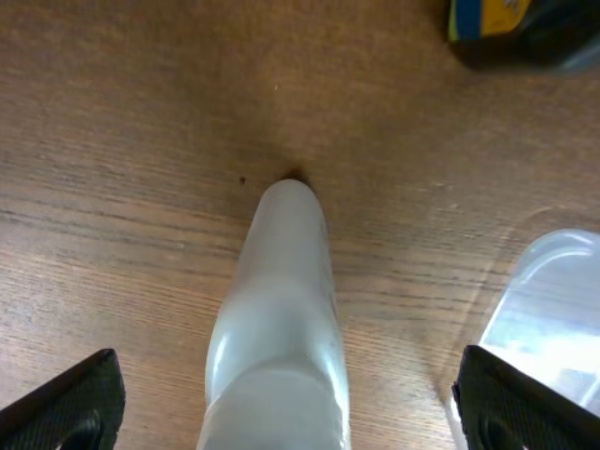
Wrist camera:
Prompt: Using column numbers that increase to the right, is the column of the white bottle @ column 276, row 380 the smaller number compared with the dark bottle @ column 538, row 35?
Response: yes

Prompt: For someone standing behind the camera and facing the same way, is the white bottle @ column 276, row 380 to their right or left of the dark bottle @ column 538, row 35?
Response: left

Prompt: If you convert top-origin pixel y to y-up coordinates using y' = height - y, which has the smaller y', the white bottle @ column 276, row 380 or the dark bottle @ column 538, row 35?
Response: the white bottle

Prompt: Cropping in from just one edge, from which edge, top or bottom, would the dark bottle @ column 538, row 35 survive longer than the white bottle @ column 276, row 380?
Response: bottom

